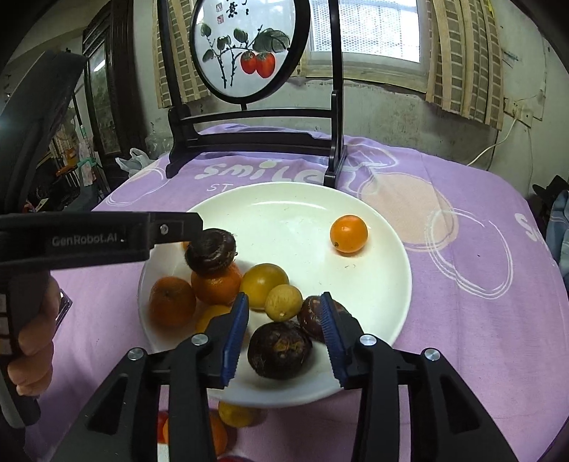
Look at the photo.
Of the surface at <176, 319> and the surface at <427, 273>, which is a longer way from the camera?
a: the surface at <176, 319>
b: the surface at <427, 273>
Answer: b
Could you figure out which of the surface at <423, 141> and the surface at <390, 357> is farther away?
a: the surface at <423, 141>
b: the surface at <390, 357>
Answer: a
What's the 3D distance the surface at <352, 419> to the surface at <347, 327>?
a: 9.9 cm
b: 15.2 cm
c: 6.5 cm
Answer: a
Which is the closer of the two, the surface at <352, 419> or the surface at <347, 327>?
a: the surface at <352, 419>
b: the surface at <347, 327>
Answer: b
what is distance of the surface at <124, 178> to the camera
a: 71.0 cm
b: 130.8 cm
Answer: b
